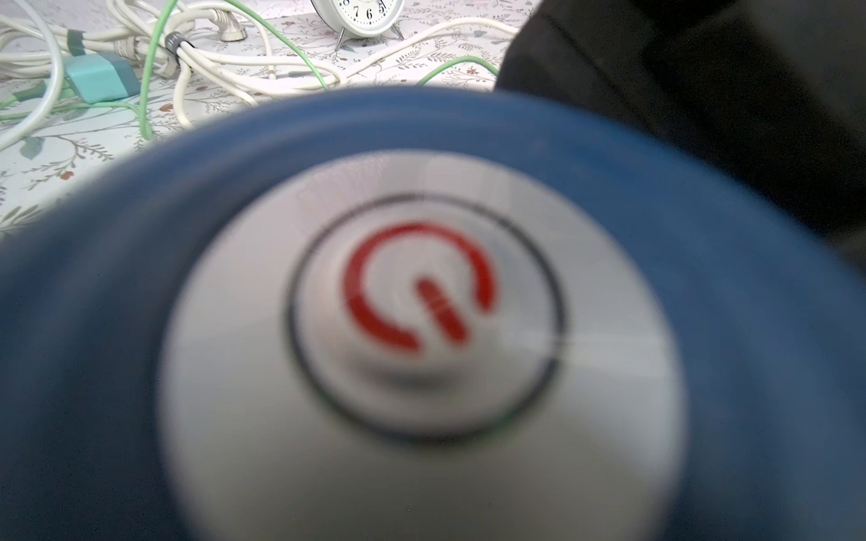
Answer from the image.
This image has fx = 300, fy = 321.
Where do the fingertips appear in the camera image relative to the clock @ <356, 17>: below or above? below
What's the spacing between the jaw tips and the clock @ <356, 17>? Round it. 0.40 meters
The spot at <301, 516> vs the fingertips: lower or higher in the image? lower
